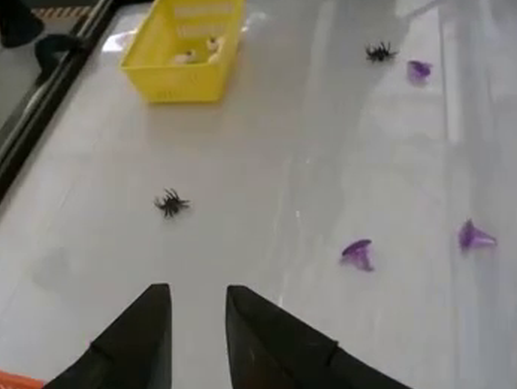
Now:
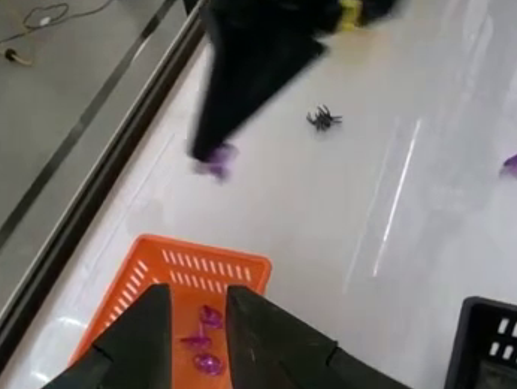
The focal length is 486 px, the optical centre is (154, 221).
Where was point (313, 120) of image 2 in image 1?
[161, 204]
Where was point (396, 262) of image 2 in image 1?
hidden
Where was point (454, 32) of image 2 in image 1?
[296, 107]
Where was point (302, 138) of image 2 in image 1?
[152, 224]
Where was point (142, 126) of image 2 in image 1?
out of view
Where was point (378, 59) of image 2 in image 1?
[227, 134]
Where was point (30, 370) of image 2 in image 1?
out of view
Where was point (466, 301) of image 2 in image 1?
out of view
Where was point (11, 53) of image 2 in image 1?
out of view
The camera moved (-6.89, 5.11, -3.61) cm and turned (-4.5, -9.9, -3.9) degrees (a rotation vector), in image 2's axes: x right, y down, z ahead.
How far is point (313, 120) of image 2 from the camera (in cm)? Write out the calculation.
In image 1: (161, 204)
Lens distortion: small
With the camera's turn undone = (161, 204) rotated by (4.5, 9.9, 3.9) degrees = (249, 168)
Disparity in x = 249 - 313 = -64 px
Pixels from centre = 249 - 154 = 95 px
Depth = (focal length × move right - pixels from centre × move ahead) / disparity = (486 × (-6.89) - 95 × (-3.61)) / (-64) = (-3348.54 - (-342.95)) / (-64) = -3005.59 / (-64) = 47.0 cm
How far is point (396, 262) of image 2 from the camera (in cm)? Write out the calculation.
In image 1: hidden, so can't triangulate
Estimated depth ≈ 36.3 cm
